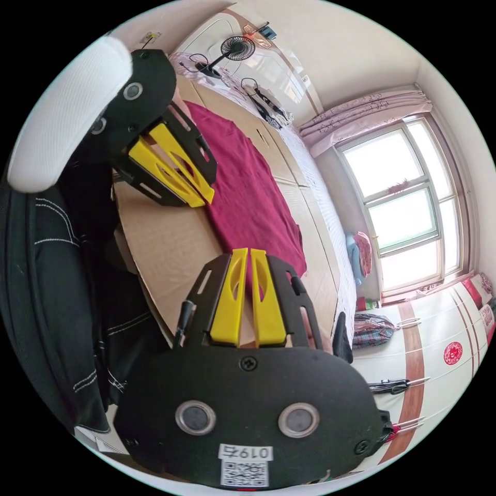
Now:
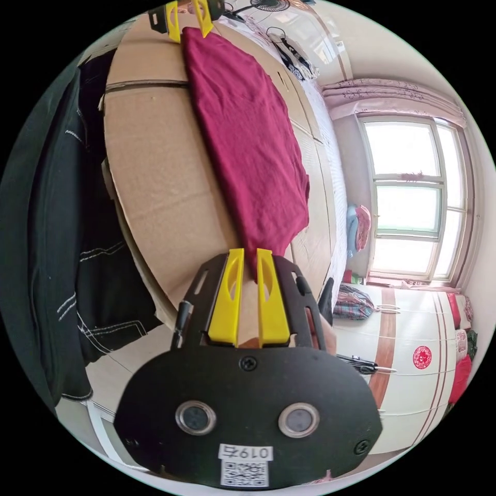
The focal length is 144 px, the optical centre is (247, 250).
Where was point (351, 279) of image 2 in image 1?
[365, 305]
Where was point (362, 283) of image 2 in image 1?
[378, 307]
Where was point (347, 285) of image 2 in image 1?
[362, 313]
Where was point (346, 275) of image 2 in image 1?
[360, 303]
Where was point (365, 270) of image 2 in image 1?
[377, 293]
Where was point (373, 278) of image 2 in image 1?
[387, 298]
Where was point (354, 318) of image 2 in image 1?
[376, 343]
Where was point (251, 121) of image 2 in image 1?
[240, 196]
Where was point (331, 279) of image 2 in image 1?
[342, 313]
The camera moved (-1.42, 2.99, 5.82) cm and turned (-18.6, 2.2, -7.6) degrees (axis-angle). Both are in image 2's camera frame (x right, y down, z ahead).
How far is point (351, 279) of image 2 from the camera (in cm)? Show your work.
Same point in image 1: (365, 305)
Lens distortion: too large to triangulate
Depth ≈ 311.9 cm
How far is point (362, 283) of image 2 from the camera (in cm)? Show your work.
Same point in image 1: (378, 307)
Lens distortion: too large to triangulate
Depth ≈ 300.9 cm
